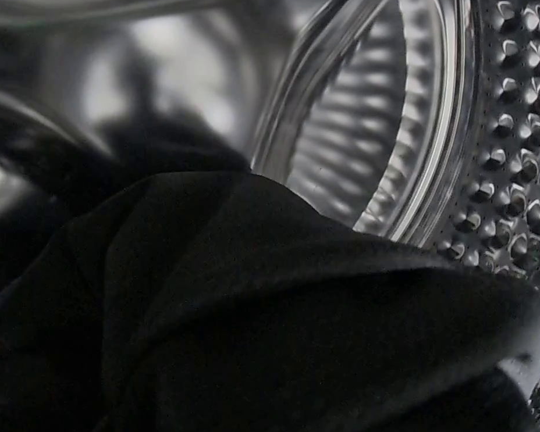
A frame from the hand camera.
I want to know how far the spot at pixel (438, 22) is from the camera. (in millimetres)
213
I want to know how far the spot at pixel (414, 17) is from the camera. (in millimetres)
203
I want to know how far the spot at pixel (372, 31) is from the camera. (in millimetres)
173
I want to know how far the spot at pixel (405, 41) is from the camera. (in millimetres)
209
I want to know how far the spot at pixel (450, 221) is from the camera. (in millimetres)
268
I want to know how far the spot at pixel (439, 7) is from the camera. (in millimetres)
203
